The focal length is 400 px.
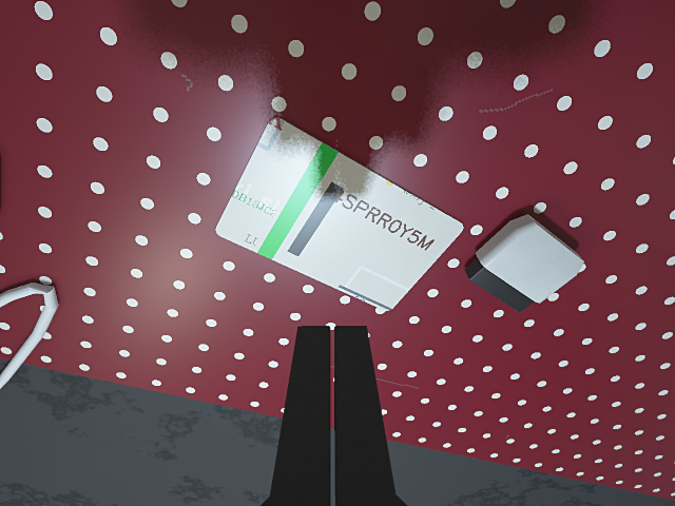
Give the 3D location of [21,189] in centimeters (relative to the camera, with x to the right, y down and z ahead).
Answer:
(-11.7, -2.4, 14.7)

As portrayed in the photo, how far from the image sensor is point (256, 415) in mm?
230

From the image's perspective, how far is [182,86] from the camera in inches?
5.05

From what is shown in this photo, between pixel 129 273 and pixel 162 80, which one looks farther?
pixel 129 273

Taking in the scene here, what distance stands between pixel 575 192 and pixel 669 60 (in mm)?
48

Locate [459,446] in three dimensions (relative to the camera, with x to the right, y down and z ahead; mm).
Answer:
(77, 123, 253)

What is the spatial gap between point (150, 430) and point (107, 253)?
0.421ft

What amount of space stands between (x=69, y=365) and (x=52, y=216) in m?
0.09

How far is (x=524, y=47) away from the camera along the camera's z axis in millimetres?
124

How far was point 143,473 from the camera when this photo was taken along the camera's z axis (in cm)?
26.3

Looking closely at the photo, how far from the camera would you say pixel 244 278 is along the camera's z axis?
0.567 ft

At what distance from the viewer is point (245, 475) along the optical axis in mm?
268

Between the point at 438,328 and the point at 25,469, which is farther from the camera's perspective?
the point at 25,469

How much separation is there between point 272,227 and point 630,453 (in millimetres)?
282

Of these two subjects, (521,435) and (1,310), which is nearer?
(1,310)

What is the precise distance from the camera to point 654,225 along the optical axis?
0.16 metres

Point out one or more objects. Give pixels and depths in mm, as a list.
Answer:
- card (333, 218): 156 mm
- plug (523, 264): 159 mm

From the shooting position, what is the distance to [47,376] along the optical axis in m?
0.21
